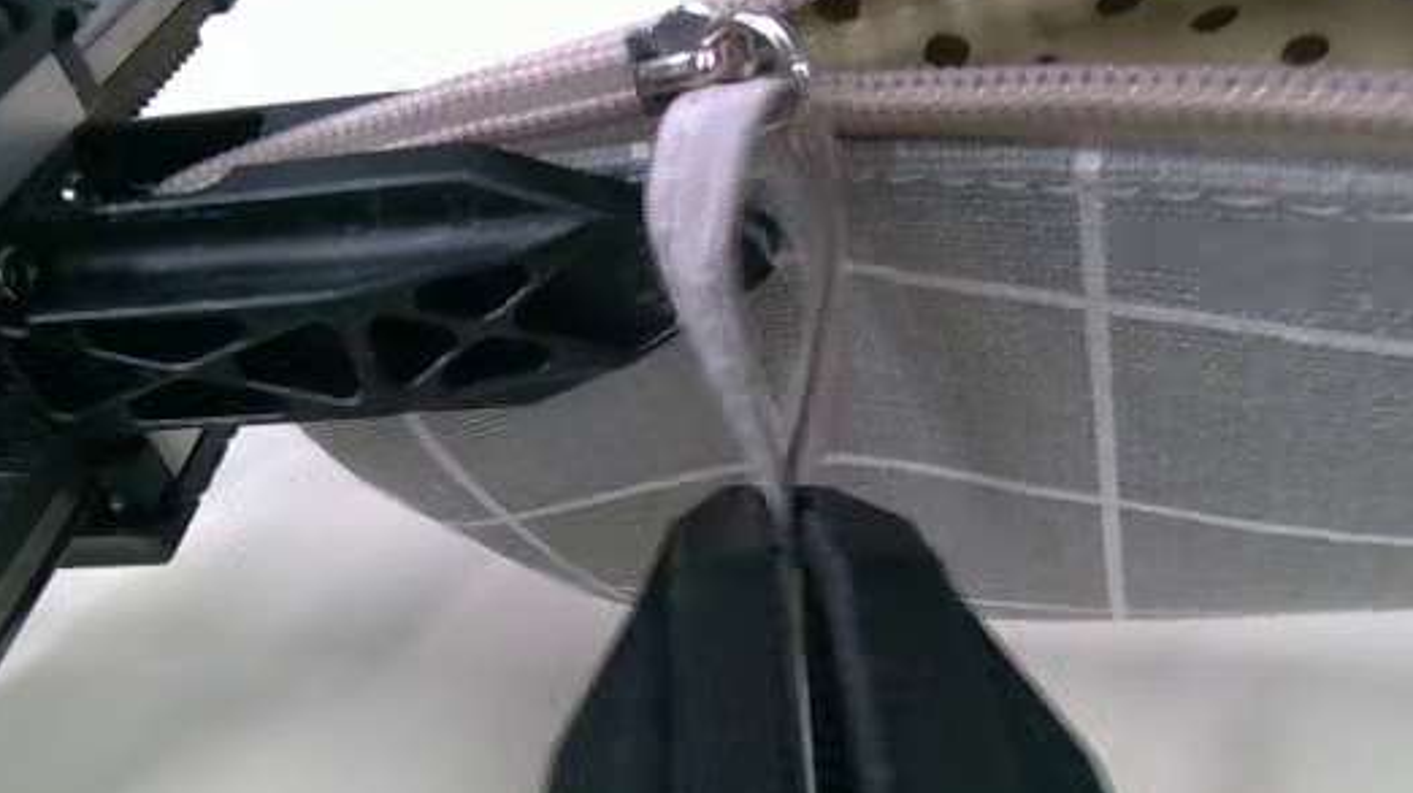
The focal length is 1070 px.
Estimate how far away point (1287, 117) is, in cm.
8.4
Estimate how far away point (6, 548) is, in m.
0.11
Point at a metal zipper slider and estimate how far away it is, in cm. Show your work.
Location: (694, 47)
Edges: (634, 69), (793, 33)
Apparent span = sqrt((793 - 634)^2 + (69 - 33)^2) = 163 px
Actual span: about 1.4 cm
Depth = focal length * actual span / apparent span = 1070 * 1.4 / 163 = 9.2 cm
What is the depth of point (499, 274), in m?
0.10
